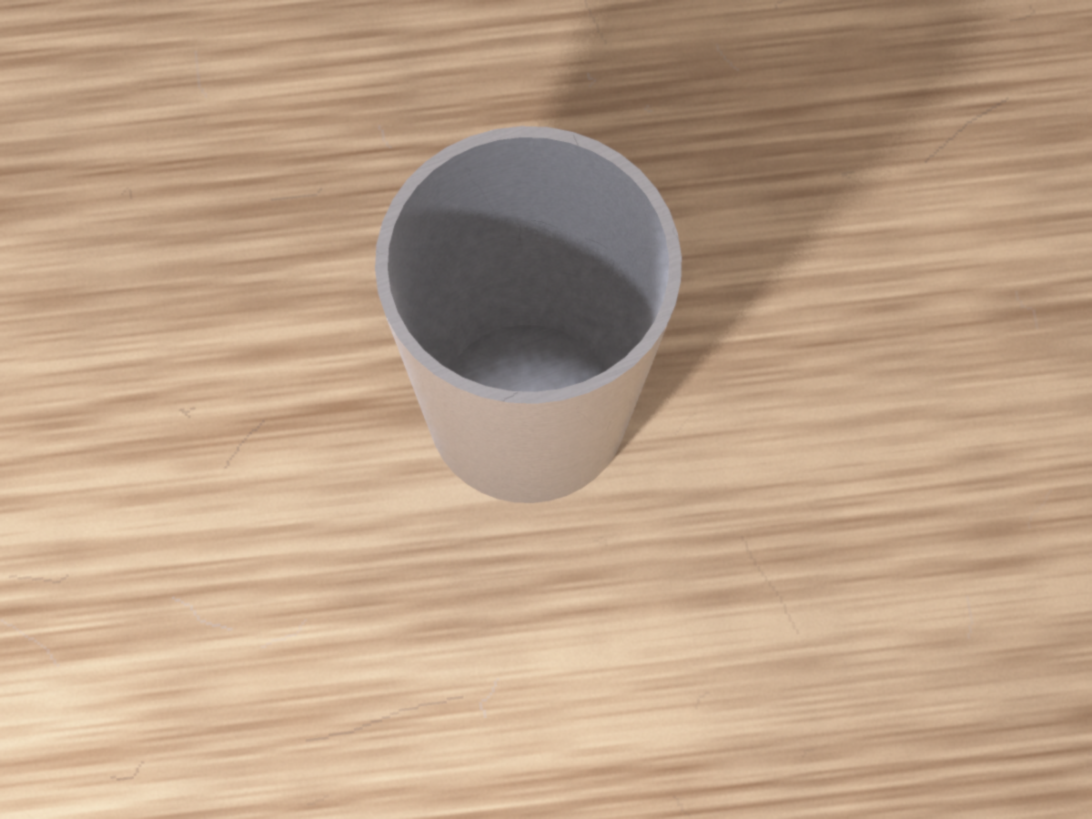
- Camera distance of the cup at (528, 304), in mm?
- 1087 millimetres
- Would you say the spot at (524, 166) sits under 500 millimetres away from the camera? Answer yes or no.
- no
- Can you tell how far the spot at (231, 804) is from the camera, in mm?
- 1048 millimetres
